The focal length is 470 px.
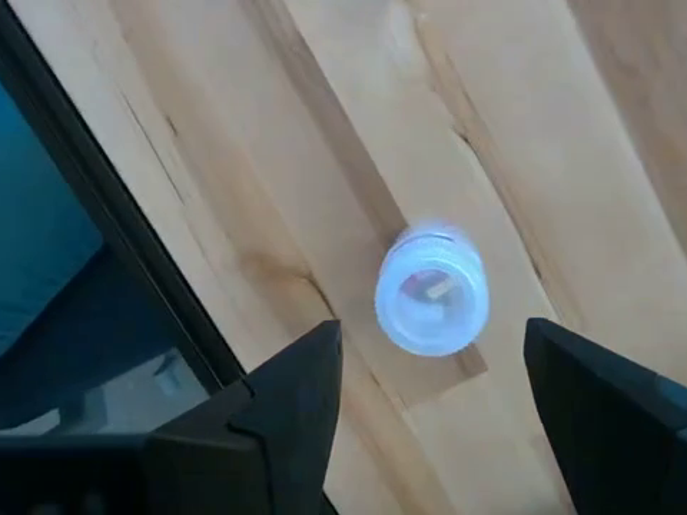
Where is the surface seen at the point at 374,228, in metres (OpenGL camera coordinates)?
(0.013, 0.012, -0.185)

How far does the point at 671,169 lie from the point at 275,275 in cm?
15.9

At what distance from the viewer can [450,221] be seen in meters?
0.178

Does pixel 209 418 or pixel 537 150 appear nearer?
pixel 209 418

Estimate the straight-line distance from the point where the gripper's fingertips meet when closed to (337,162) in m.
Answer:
0.097

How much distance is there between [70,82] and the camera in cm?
19.8

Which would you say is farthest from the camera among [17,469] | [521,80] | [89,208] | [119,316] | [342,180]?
[119,316]

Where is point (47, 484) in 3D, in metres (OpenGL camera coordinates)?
(-0.023, -0.018, -0.039)

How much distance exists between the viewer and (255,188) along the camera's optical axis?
0.629ft

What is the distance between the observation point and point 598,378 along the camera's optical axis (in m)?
0.070

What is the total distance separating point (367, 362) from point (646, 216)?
4.92 inches

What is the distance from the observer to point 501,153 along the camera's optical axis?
0.553 ft

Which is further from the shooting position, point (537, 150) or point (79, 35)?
point (79, 35)

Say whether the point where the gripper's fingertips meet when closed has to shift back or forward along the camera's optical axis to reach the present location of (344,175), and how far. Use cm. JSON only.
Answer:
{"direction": "forward", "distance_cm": 7.6}

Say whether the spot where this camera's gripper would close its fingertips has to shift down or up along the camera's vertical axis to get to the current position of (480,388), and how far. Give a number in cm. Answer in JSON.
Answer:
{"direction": "down", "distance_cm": 3.7}

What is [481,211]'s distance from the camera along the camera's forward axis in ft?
0.573

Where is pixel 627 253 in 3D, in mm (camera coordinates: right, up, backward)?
(109, 1, -166)

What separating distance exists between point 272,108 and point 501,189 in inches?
3.69

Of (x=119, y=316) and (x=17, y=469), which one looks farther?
(x=119, y=316)

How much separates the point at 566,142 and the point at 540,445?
12.7 cm

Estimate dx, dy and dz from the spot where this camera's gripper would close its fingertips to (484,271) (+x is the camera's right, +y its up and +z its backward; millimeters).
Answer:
(33, 13, -72)

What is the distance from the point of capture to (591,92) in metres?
0.157

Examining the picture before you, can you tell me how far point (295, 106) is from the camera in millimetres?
181

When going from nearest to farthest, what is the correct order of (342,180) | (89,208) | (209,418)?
(209,418) < (342,180) < (89,208)

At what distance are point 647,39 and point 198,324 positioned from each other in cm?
20.8

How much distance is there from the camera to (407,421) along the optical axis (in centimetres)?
20.0

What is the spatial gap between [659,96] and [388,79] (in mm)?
98
